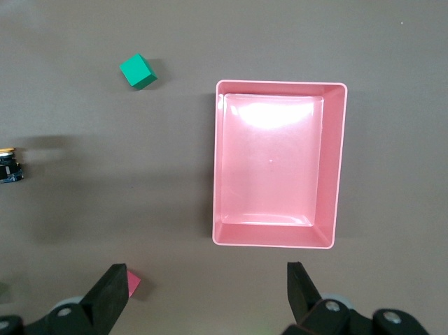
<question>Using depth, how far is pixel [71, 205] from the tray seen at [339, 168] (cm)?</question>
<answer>60.9 centimeters</answer>
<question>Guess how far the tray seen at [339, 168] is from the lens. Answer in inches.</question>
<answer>20.4 inches</answer>
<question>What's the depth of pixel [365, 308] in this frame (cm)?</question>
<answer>65.9 centimeters</answer>
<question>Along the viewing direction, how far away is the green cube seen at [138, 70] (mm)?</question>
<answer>549 millimeters</answer>
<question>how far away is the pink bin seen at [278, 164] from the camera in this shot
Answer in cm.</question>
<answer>61.7 centimeters</answer>
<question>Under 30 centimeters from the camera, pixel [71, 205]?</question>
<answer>Nope</answer>
